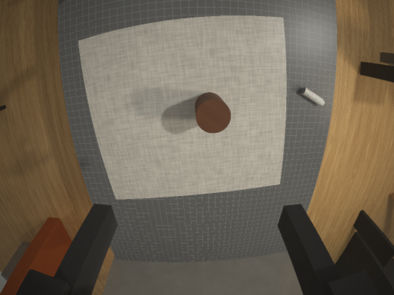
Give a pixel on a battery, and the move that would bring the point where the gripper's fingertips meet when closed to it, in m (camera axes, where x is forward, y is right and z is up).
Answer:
(312,96), offset (0.286, 0.262, 0.158)

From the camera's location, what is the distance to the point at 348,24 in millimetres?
994

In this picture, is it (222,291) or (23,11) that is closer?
(222,291)

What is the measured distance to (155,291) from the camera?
1.717 ft

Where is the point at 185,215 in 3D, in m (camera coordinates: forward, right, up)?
(0.546, -0.031, -0.189)

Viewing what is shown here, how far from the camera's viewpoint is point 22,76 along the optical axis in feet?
3.519

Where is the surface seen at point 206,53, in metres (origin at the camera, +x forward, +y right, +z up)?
(0.382, 0.019, 0.190)

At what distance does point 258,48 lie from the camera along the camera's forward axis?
37.8cm

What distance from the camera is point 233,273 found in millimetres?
586

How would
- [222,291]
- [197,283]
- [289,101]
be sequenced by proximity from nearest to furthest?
[289,101], [222,291], [197,283]

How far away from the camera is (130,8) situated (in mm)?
336

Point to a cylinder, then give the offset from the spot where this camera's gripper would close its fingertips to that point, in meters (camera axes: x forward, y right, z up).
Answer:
[211,113], offset (0.229, 0.025, 0.101)

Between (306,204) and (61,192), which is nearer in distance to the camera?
(306,204)

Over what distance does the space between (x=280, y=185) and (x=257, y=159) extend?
11.5cm

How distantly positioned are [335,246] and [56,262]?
3103 mm

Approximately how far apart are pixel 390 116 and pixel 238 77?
1914mm

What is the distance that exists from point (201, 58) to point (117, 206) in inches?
17.35

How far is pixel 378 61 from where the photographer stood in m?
1.088

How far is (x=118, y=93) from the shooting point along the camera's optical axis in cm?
40.8
